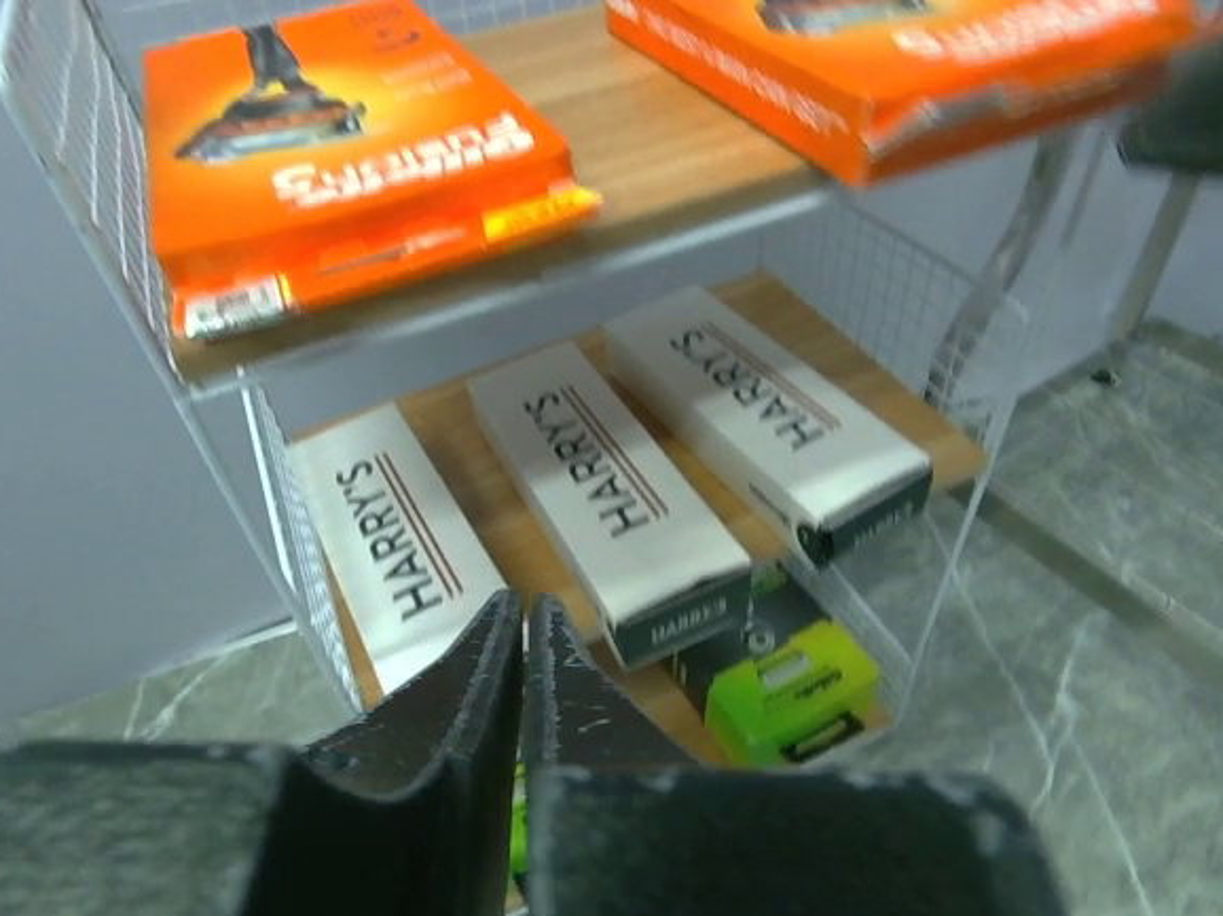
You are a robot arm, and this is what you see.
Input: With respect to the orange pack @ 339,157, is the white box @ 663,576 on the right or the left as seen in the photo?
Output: right
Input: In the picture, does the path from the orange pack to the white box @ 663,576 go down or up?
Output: down
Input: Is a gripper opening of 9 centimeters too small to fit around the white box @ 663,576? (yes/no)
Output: no
